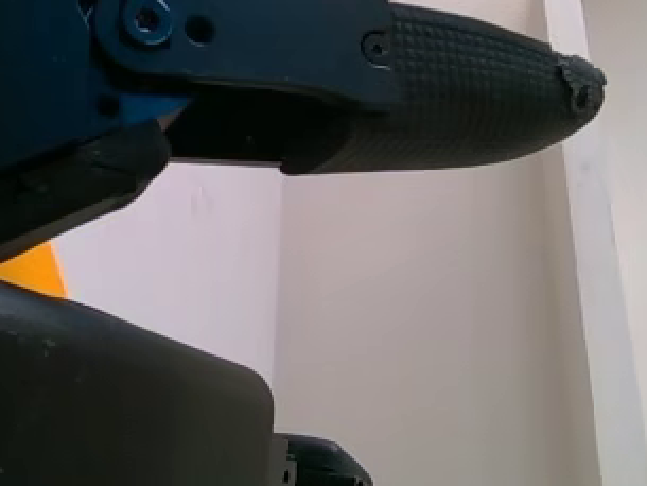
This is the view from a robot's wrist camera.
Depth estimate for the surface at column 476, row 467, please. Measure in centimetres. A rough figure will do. 79 cm
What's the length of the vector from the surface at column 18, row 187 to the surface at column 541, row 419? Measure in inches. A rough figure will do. 30 in
